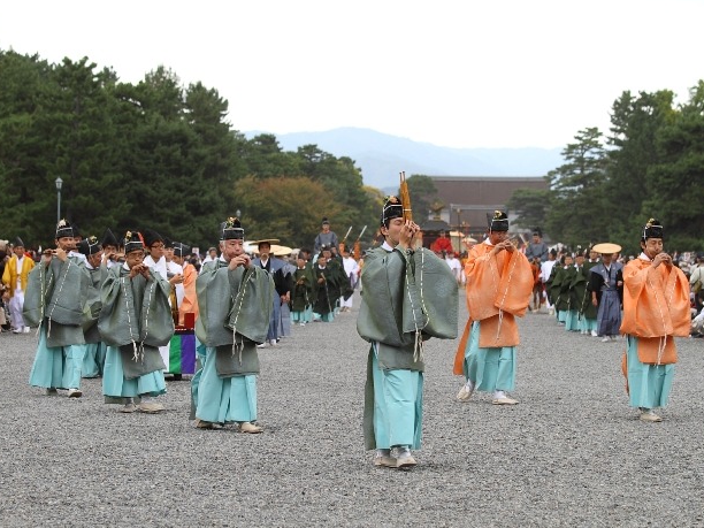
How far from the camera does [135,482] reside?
8.57 metres

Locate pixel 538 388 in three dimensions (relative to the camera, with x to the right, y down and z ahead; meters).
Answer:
(2.21, 1.47, 15.63)

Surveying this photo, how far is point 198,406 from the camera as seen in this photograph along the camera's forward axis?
11432 mm

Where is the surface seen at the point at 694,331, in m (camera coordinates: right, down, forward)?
(6.86, 1.36, 26.48)

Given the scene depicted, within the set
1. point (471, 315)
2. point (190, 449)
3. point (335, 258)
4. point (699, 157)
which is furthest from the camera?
point (699, 157)

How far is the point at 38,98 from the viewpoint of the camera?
56880 mm

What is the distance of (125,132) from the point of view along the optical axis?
2420 inches

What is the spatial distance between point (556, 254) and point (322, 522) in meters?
35.7

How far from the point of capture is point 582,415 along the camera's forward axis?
1262 centimetres

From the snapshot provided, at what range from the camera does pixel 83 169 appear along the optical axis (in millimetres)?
54353

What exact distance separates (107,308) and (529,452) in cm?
489

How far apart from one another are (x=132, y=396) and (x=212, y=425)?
176cm

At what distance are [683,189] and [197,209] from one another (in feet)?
75.1

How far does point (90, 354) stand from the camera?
1696 cm

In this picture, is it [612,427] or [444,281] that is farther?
[612,427]

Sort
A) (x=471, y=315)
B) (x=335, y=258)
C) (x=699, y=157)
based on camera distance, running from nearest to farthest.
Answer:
1. (x=471, y=315)
2. (x=335, y=258)
3. (x=699, y=157)

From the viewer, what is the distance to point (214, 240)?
64.6 metres

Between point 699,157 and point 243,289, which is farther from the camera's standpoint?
point 699,157

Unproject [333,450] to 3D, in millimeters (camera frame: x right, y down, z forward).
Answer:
(-145, 1424, 10121)

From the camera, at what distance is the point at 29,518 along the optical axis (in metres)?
7.41

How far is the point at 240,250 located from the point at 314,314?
81.2 feet

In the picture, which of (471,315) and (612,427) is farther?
(471,315)

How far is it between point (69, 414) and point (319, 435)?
2865mm
